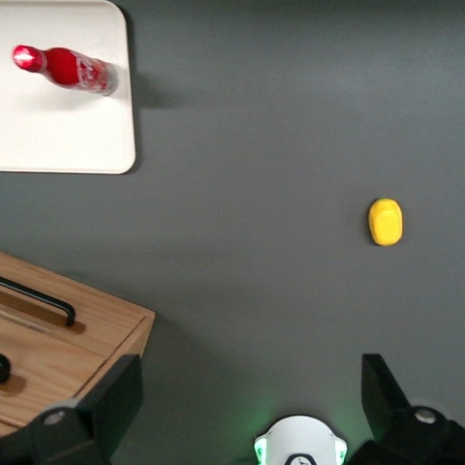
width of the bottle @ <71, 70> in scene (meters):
0.048
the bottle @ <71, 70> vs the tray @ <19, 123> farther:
tray
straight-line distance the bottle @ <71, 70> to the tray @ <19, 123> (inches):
8.6
